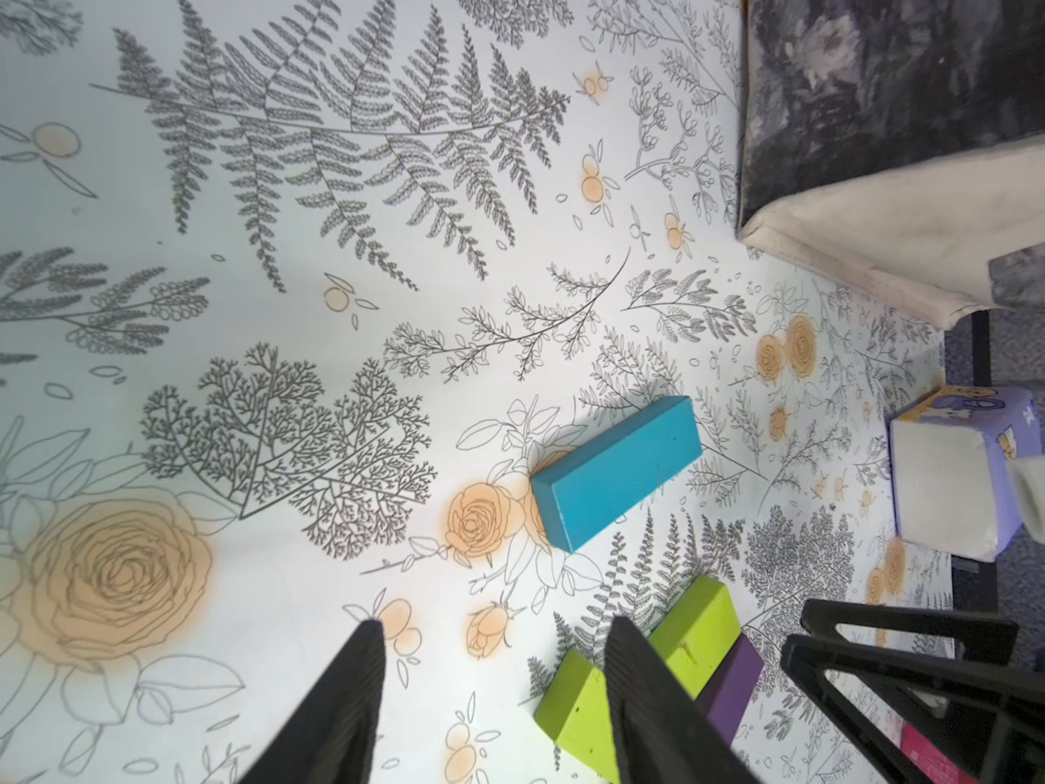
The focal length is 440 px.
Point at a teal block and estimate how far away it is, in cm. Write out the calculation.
Location: (616, 474)
Edge pixels: (598, 435), (640, 502)
Span in pixels = sqrt((640 - 598)^2 + (502 - 435)^2) = 79 px
Real span: about 3.2 cm
Depth = focal length * real span / span in pixels = 440 * 3.2 / 79 = 17.8 cm
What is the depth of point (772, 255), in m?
0.274
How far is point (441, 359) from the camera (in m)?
0.160
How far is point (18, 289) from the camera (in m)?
0.105
